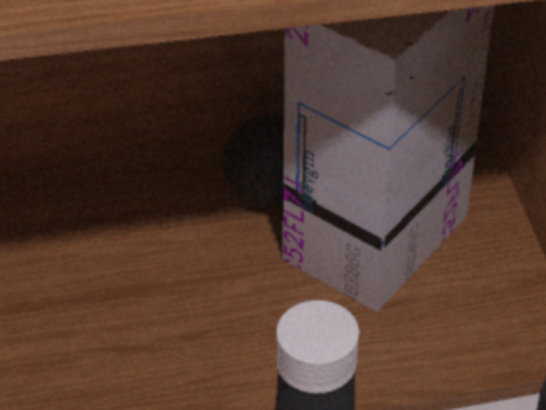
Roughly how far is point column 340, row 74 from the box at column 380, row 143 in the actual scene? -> 4.2 centimeters.
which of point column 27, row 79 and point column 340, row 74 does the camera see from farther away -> Point column 27, row 79.
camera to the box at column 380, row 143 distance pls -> 75.5 centimeters.
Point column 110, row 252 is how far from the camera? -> 87.8 centimeters.
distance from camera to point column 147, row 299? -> 85.3 centimeters.
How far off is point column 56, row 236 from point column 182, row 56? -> 12.8 centimeters.
